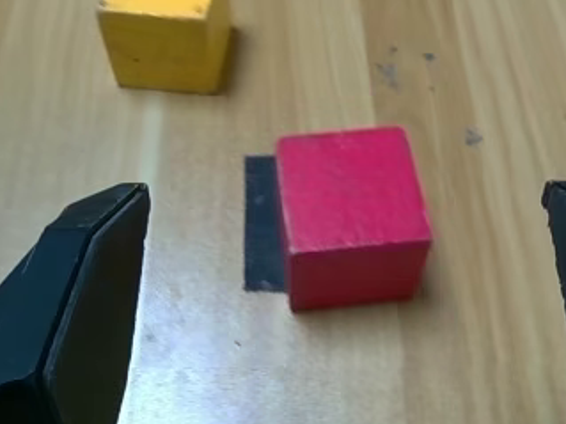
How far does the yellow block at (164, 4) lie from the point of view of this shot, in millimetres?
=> Its depth is about 244 millimetres.
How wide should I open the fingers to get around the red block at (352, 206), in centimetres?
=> I'd estimate 4.0 centimetres.
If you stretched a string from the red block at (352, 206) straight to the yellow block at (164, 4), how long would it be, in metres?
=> That's roughly 0.104 metres.
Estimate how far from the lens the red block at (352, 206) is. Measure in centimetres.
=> 19.4 centimetres or so.
